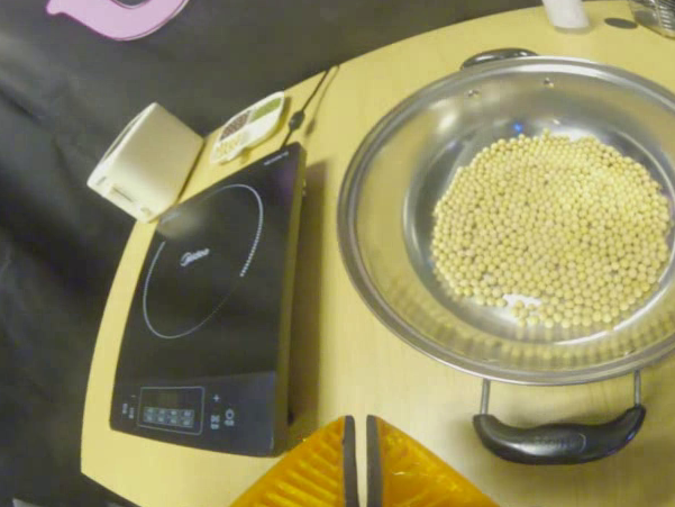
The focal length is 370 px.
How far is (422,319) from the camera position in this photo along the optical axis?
0.688ft

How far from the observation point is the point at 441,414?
0.714ft

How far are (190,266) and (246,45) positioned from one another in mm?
489

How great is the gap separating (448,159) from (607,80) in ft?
0.545

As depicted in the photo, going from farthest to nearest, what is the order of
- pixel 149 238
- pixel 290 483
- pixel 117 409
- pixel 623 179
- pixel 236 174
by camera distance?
pixel 149 238
pixel 236 174
pixel 117 409
pixel 623 179
pixel 290 483

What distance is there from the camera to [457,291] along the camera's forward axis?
0.814ft

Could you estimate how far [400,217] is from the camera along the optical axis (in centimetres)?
28.3

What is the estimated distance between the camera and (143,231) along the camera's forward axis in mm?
665

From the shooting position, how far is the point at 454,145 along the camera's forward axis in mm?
298

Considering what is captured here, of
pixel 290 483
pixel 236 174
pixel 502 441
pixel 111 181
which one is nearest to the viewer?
pixel 290 483

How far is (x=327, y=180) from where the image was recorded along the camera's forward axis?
415 millimetres

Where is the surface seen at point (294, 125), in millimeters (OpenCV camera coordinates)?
(-61, -205, 479)

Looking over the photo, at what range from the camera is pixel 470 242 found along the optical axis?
0.874ft

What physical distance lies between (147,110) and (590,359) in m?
0.754

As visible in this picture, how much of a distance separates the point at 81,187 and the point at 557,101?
97.3cm

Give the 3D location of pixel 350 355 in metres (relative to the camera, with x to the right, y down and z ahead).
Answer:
(0.010, 0.094, 0.281)

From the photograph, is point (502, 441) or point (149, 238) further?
point (149, 238)

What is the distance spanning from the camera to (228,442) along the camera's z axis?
22.8 cm

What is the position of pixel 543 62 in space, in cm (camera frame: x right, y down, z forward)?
(16.4, -18.4, 22.3)

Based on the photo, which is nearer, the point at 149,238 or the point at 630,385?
the point at 630,385

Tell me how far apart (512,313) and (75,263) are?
907mm

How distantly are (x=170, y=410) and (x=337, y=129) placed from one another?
43.1 cm

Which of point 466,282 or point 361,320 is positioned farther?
point 361,320
